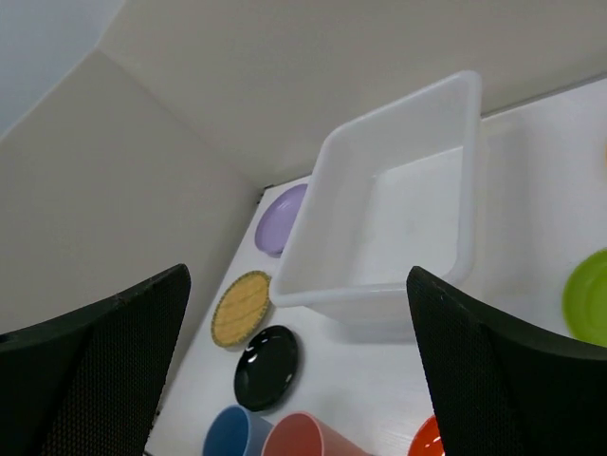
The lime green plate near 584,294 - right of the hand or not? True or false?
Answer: True.
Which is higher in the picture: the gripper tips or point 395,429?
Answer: In the picture, the gripper tips appear higher than point 395,429.
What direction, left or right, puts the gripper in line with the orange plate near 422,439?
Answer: Easy: right.
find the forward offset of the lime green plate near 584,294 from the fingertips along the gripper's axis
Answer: 4.6 inches or so.
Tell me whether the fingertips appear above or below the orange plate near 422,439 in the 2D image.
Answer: The fingertips appear above the orange plate near 422,439 in the 2D image.
